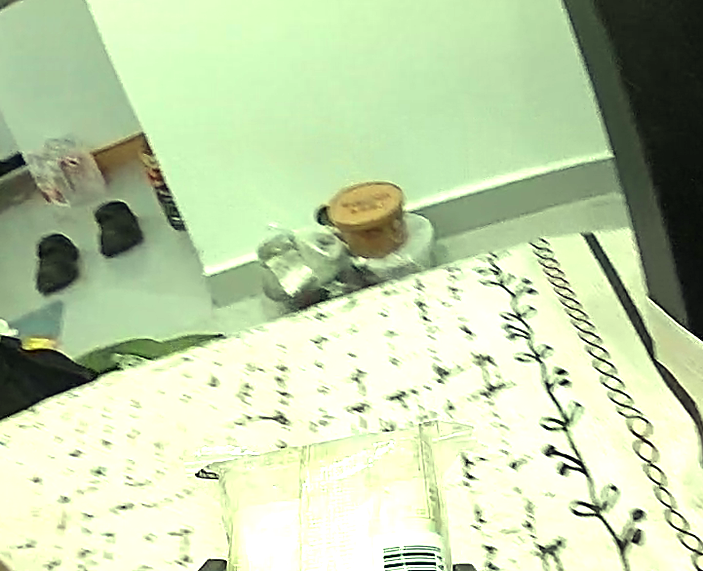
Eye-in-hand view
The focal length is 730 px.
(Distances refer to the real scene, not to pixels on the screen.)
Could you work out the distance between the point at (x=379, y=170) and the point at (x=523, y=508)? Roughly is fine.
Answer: The 3D distance between the point at (x=379, y=170) and the point at (x=523, y=508) comes to 1.2 metres.
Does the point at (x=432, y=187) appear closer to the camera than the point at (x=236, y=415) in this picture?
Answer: No
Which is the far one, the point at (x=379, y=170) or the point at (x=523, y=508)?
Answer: In this photo, of the point at (x=379, y=170) and the point at (x=523, y=508), the more distant one is the point at (x=379, y=170).
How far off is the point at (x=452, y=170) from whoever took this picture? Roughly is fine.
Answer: The z-distance from the camera to the point at (x=452, y=170) is 1.4 metres.
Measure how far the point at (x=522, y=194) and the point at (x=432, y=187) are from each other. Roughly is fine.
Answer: The point at (x=432, y=187) lies at a distance from the point at (x=522, y=194) of about 0.2 metres.
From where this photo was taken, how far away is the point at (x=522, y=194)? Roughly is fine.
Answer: From the viewpoint of this photo, the point at (x=522, y=194) is 1.4 metres away.
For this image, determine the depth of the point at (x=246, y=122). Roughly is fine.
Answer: Measured from the camera, the point at (x=246, y=122) is 1.3 metres away.
